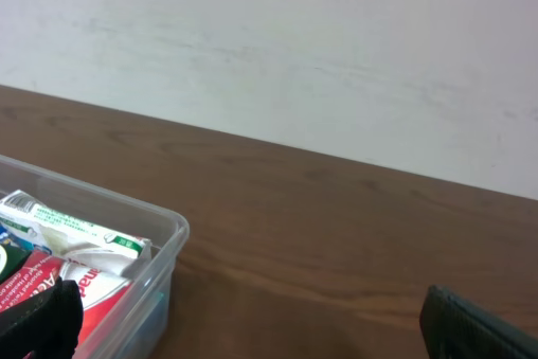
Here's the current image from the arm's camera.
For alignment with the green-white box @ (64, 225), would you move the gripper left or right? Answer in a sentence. In the photo, the green-white box @ (64, 225) is found to the left of the gripper.
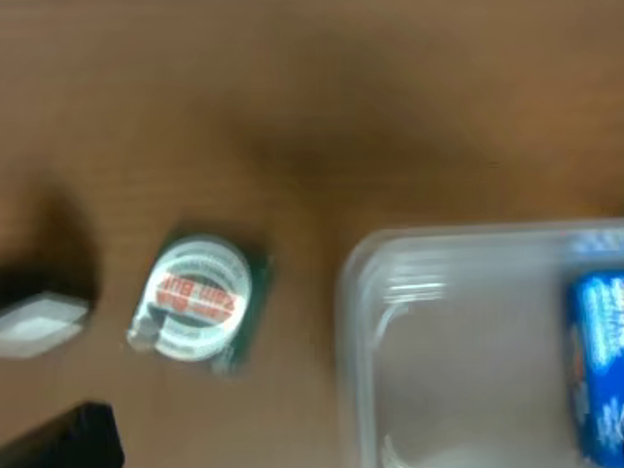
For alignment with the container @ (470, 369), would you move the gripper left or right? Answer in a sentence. In the photo, the container @ (470, 369) is found to the right of the gripper.
